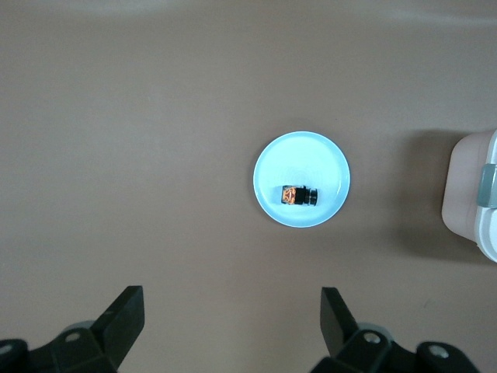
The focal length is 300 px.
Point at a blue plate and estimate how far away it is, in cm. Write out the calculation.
Position in the image: (299, 158)
Endpoints: (253, 179), (349, 179)
Size in the image = 349 - 253 = 96 px
Physical size ≈ 18.6 cm
Distance = focal length * physical size / size in the image = 300 * 18.6 / 96 = 58.1 cm
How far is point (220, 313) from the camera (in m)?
0.626
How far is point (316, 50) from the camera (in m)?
0.576
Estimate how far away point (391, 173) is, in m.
0.594
